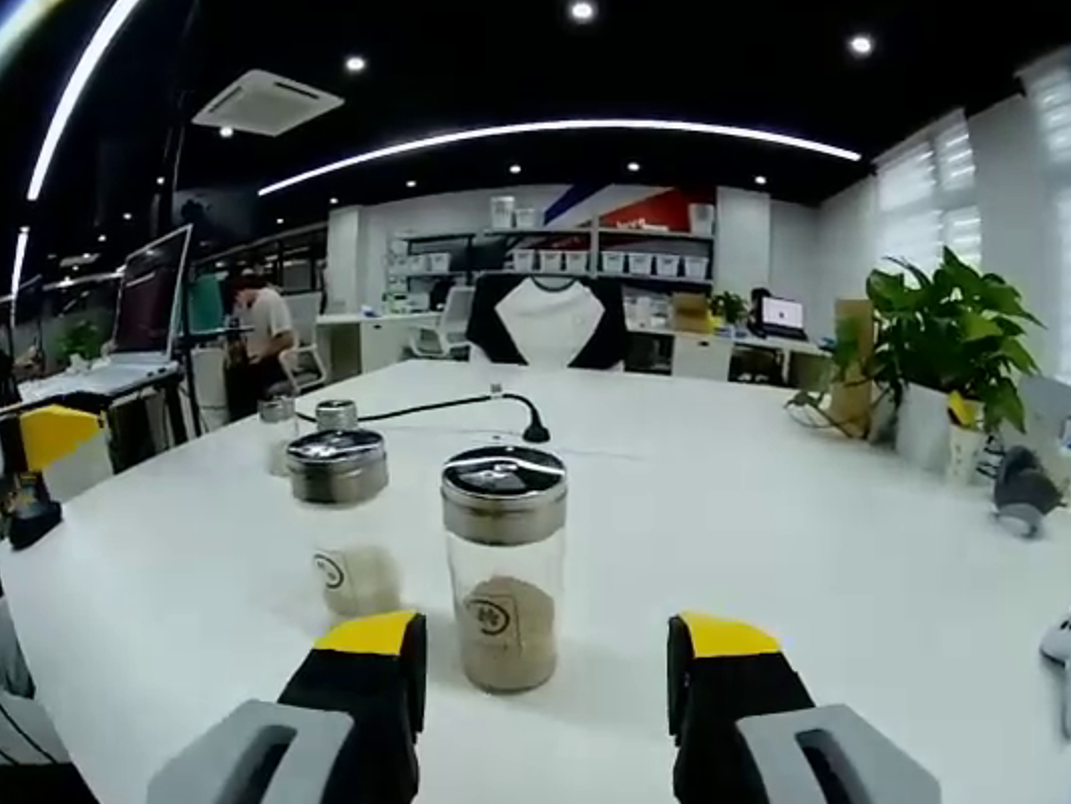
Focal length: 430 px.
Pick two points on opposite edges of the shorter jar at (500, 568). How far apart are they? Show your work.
Physical size ≈ 4.8 cm
Endpoints: (451, 568), (561, 568)
Size in pixels = 561 - 451 = 110 px
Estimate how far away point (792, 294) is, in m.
4.39
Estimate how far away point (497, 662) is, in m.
0.18
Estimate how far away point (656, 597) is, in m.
0.27
